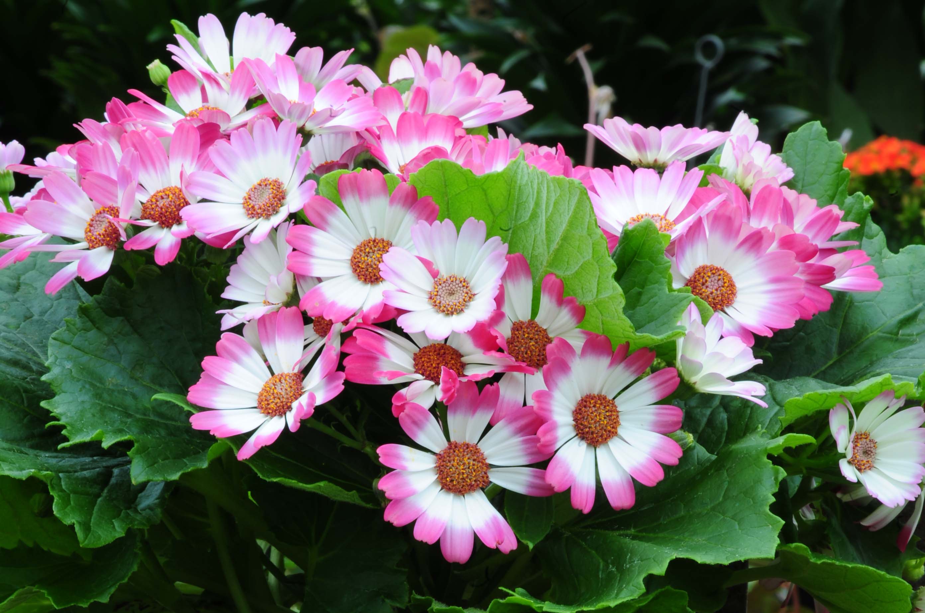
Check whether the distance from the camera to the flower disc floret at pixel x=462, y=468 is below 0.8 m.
yes
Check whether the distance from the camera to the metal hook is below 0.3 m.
no
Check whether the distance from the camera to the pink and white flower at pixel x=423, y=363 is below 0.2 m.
no
